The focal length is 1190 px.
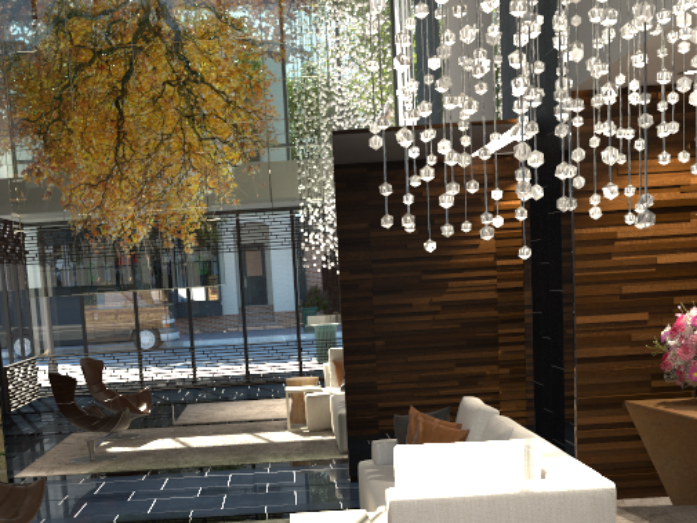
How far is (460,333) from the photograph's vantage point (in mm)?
12642

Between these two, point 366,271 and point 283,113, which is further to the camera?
point 366,271

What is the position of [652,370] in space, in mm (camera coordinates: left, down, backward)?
(-2095, 766, -8372)

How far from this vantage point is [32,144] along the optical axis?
862 centimetres

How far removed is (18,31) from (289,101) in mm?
1949

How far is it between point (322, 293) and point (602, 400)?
8.09 feet

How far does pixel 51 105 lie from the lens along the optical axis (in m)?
8.64

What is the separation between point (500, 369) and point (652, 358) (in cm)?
432

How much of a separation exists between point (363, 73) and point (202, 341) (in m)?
2.42

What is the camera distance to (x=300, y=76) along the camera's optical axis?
28.7 ft

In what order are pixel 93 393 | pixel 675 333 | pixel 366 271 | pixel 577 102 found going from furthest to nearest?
pixel 366 271, pixel 93 393, pixel 675 333, pixel 577 102

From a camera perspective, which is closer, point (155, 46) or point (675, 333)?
point (675, 333)

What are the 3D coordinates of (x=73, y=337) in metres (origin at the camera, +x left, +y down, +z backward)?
(2.21, 0.60, -9.53)

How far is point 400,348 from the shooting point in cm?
1261

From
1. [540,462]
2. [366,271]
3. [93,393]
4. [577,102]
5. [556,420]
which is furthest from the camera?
[366,271]

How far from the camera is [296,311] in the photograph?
9.63 metres

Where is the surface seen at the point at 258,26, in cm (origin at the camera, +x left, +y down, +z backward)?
(64, -160, -872)

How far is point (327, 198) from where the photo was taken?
874cm

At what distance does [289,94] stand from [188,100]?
0.71 metres

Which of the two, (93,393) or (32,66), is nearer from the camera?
(32,66)

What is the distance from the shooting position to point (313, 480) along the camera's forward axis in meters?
9.62

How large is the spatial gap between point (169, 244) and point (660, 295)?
345 centimetres

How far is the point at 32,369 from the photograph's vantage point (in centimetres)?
951
